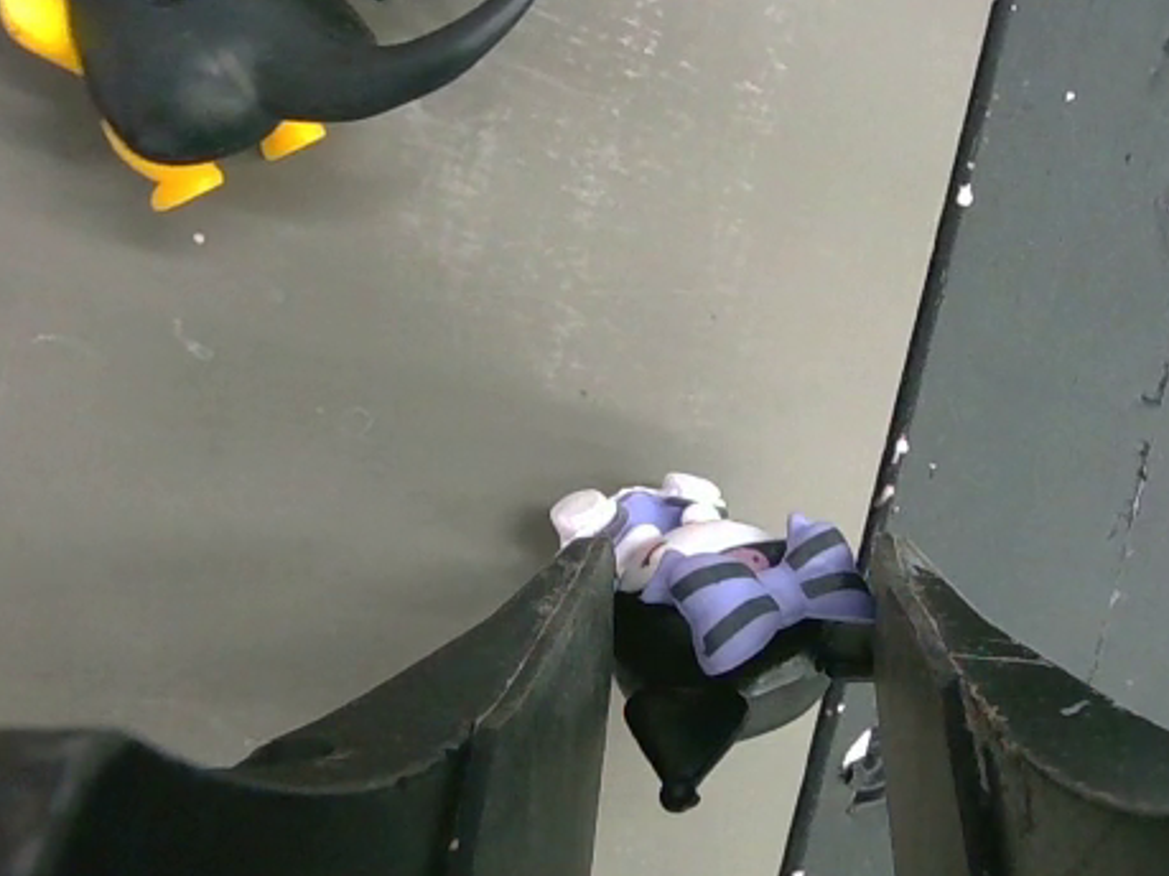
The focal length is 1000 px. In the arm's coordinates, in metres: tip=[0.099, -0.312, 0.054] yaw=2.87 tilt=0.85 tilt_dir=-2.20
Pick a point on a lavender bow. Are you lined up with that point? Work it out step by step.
Lavender bow: pixel (737, 607)
Spot straight below the gripper: (742, 565)
Error right in the image ≈ -0.006 m
Error up in the image ≈ -0.003 m
Image right, in the arm's axes = (cos(yaw), sin(yaw)) = (cos(2.87), sin(2.87)) = (-0.963, 0.268)
Image up, in the arm's axes = (-sin(yaw), cos(yaw)) = (-0.268, -0.963)
Move = error right × image right + error up × image up = -0.006 × (-0.963, 0.268) + (-0.003) × (-0.268, -0.963) = (0.007, 0.001) m
Goal = tip + move = (0.099, -0.312) + (0.007, 0.001) = (0.106, -0.311) m
Length of the move = √(0.007² + 0.001²) = 0.007 m
Lined up (within 0.02 m)? 0.007 < 0.02, so yes
